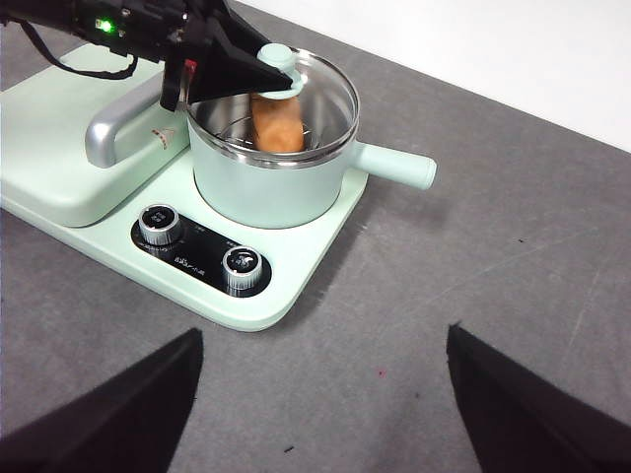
Please determine how far apart the spot at (435, 397) and the spot at (65, 114) are. Measure in centimetres.
43.8

I'd like the distance from the camera to the spot at (435, 397). Measure in centimetres.
40.4

Depth estimate for the spot at (323, 137), please. Measure in centimetres.
44.7

Which is farther out, the spot at (508, 45) or the spot at (222, 226)?
spot at (508, 45)

Please report the distance between the lens and the spot at (169, 215). Measure in centimetres.
39.1

Compute the depth of the spot at (65, 114) in camera coordinates. Measure in centimetres.
42.9

